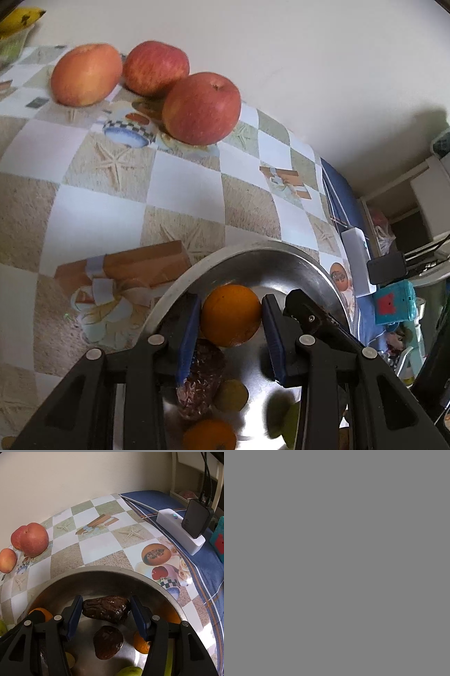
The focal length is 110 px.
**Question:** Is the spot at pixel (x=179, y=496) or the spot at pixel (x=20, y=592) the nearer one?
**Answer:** the spot at pixel (x=20, y=592)

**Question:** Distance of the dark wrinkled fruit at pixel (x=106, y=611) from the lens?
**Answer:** about 10.2 centimetres

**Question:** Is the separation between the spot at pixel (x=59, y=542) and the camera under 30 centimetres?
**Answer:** yes

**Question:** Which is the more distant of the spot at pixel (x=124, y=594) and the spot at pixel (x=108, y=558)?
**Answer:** the spot at pixel (x=108, y=558)

